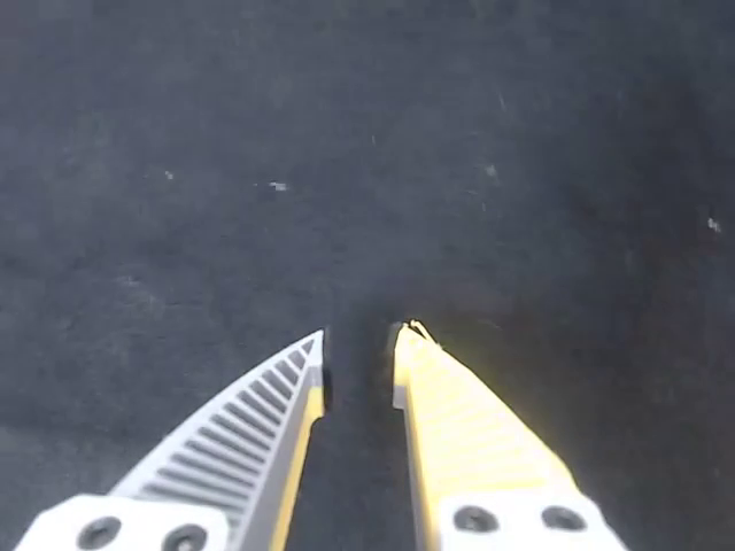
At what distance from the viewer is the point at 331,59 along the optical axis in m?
0.12

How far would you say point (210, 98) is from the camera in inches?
4.93

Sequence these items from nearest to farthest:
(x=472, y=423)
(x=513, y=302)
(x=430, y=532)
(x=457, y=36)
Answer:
1. (x=430, y=532)
2. (x=472, y=423)
3. (x=457, y=36)
4. (x=513, y=302)

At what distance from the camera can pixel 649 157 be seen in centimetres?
13.4

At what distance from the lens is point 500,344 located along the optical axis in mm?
147

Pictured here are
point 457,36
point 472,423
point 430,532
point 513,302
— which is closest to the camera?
point 430,532

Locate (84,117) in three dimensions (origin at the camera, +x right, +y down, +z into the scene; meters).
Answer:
(-0.065, -0.036, 0.126)

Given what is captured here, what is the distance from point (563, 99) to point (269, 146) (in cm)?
7.3

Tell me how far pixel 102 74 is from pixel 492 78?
92 millimetres

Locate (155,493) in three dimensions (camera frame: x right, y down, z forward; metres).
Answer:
(-0.030, 0.034, 0.080)

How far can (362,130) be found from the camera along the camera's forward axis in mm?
129

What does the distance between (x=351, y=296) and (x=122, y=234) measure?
6.1 cm

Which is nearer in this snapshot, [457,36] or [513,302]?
[457,36]

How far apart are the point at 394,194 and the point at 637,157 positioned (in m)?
0.06

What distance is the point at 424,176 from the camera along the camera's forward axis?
133 mm

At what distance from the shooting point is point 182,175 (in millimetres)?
130

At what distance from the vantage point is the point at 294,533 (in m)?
0.16

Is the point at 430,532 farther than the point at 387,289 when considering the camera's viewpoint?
No

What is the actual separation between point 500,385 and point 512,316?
0.069 ft

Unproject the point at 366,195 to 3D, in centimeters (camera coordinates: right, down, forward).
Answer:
(0.3, -1.9, 13.3)

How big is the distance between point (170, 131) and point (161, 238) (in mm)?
27

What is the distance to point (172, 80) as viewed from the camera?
12.4 cm
